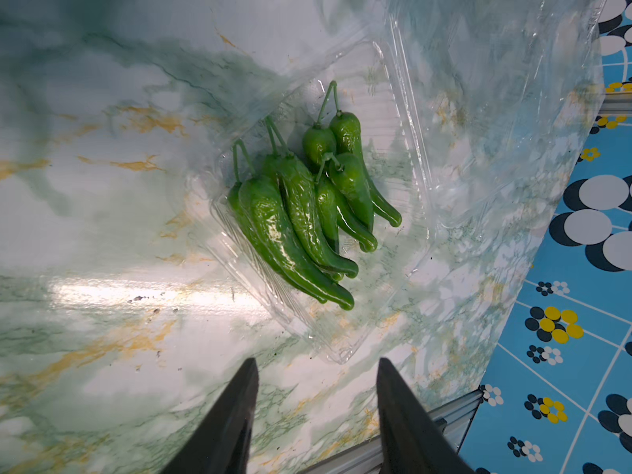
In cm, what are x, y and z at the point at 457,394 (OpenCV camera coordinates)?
(31.0, 32.4, 60.7)

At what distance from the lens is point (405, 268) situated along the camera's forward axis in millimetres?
319

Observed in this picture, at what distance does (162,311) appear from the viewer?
0.17 m

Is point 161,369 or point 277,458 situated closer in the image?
point 161,369

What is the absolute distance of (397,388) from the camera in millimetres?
81

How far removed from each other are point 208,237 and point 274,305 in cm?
8.0

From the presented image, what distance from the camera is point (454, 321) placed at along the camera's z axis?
463 millimetres

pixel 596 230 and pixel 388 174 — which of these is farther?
pixel 596 230

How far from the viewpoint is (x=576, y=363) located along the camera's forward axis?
613 mm

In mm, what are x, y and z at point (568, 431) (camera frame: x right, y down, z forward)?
(548, 397, 608)

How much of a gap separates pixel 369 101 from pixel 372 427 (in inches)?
15.90

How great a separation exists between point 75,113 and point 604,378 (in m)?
0.91

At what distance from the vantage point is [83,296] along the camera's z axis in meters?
0.14

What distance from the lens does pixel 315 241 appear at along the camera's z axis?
175 mm

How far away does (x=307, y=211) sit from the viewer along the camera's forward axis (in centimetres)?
16.5

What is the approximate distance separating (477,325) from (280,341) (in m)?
0.48

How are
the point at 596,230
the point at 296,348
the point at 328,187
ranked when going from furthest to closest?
1. the point at 596,230
2. the point at 296,348
3. the point at 328,187

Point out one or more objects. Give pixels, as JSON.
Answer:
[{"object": "opened clear container", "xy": [335, 348]}]
